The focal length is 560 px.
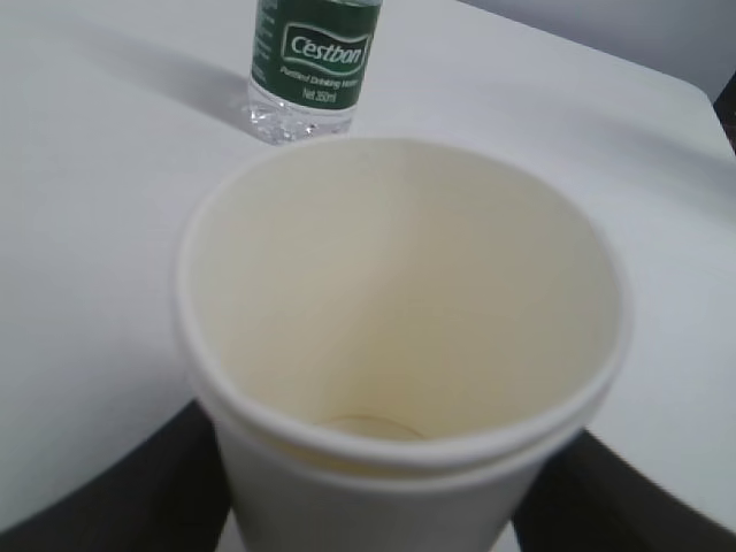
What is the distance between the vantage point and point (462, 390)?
0.419 feet

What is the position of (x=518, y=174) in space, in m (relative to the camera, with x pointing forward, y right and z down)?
(0.097, 0.026, -0.014)

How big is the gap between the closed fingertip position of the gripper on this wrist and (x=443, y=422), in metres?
0.026

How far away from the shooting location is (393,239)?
4.47 inches

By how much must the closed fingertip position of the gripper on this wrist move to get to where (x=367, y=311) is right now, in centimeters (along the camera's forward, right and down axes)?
(0.6, -0.2, -2.0)

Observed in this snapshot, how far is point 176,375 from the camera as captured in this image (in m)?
0.178

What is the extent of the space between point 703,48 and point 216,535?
0.707 meters

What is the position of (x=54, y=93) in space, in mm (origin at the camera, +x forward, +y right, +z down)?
(284, -156, -81)

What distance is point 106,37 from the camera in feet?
1.134

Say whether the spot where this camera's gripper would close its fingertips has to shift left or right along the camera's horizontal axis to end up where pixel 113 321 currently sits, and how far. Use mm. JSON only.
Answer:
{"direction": "left", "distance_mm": 86}

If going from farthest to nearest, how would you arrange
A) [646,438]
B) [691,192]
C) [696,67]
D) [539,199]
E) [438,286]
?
1. [696,67]
2. [691,192]
3. [646,438]
4. [438,286]
5. [539,199]

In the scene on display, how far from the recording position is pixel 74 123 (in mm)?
268

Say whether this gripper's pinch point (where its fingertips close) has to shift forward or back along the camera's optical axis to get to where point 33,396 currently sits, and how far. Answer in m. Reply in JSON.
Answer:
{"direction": "forward", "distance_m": 0.042}

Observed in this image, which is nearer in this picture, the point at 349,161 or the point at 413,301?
the point at 349,161

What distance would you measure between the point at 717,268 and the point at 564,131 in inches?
5.75

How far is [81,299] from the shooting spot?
0.191 metres

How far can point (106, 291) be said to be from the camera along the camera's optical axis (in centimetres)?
19.7

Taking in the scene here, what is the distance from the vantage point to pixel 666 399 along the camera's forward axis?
221 millimetres

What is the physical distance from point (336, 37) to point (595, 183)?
0.618 ft

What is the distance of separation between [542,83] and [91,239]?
38.8 cm

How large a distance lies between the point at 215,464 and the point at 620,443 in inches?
6.05

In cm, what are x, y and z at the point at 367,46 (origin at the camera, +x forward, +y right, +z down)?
(27.9, 0.0, -10.4)

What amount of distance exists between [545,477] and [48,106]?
0.278 m

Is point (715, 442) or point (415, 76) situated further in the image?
point (415, 76)

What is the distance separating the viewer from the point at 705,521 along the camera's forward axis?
0.243 feet

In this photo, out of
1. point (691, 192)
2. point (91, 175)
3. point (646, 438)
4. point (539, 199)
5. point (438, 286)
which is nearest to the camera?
point (539, 199)

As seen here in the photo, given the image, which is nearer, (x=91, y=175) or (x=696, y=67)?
(x=91, y=175)
